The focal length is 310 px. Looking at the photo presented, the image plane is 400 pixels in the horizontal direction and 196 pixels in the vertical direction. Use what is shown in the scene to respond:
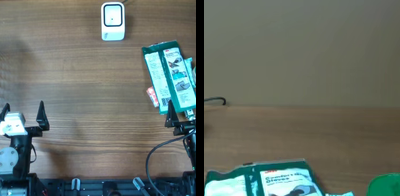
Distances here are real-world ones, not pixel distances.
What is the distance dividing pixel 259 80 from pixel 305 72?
92mm

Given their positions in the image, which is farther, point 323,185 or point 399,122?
point 399,122

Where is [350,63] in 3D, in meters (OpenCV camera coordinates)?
(0.087, -0.063, 0.611)

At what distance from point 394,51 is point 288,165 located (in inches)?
12.87

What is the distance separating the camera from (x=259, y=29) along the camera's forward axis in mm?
575

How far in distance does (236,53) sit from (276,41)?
0.262ft

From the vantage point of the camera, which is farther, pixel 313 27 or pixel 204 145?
pixel 313 27

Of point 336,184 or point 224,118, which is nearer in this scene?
point 336,184

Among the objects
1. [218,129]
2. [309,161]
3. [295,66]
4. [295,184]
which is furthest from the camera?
[295,66]

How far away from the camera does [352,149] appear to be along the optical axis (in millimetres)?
498

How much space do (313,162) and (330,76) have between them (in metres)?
0.215

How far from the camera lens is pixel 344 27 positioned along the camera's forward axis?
1.912 feet

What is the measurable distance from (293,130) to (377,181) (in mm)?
269

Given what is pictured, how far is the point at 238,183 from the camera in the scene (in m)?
0.360

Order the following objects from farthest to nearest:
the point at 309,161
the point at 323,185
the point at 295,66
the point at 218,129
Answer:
the point at 295,66
the point at 218,129
the point at 309,161
the point at 323,185

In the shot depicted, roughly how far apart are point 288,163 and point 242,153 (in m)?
0.095

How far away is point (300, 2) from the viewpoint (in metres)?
0.559

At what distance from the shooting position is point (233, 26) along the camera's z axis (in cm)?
56.8

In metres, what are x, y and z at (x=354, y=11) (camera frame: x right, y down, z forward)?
(0.087, -0.150, 0.573)

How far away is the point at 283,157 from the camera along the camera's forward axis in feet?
1.510

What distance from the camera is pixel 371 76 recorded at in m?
0.624

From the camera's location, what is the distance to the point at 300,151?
1.578 ft

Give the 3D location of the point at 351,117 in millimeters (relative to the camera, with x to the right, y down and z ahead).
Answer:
(88, 38, 598)
